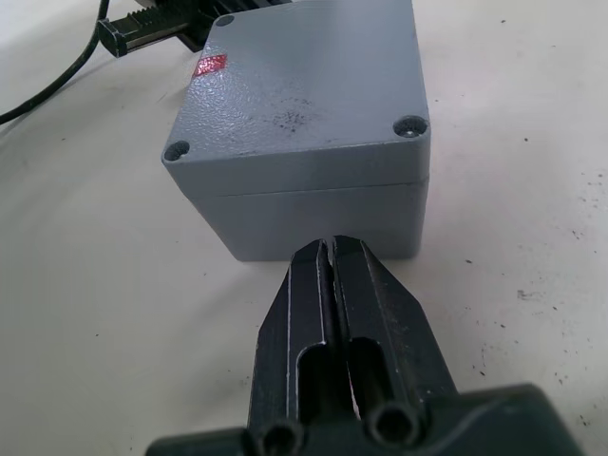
Q: Please report the distance between the lens and point (x=485, y=204). No need to be exact. Spell it out.
A: thirteen centimetres
Q: Point (x=232, y=400) and point (x=269, y=344): which one is nearer to the camera?
A: point (x=269, y=344)
Q: Please report the distance between the lens and point (x=391, y=165). No need to be exact. Spell it out.
A: nine centimetres
